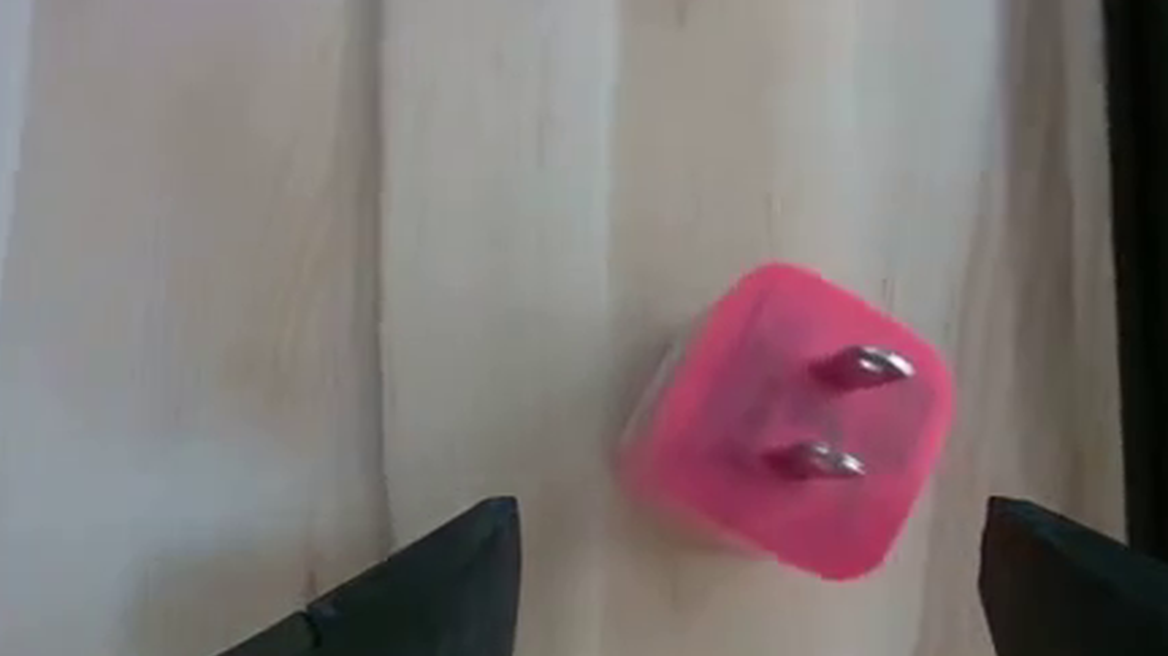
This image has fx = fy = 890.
between the black frame rail and the tiny pink cube which is further from camera
A) the tiny pink cube
B) the black frame rail
B

I'm about to grab the tiny pink cube. How wide is it?
A) 0.2 in
B) 0.3 in
C) 1.4 in
D) 0.7 in
C

